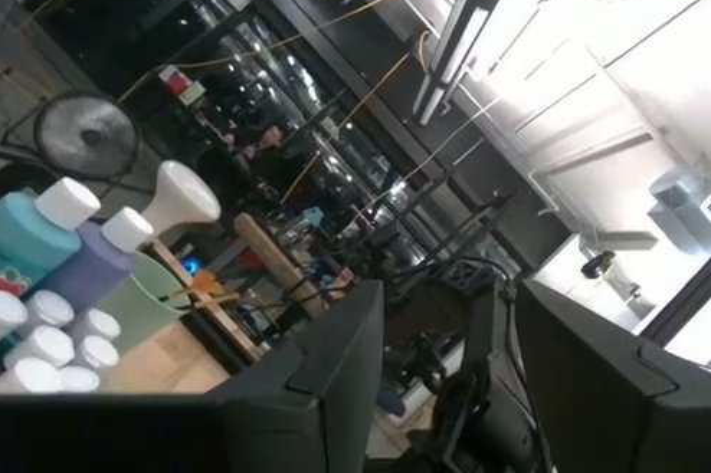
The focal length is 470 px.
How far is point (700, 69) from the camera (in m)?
2.34
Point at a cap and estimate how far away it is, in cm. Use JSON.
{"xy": [68, 204], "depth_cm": 28.6}
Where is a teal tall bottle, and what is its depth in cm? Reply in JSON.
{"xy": [10, 248], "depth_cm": 26.8}
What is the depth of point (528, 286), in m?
0.10
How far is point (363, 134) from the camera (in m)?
4.60
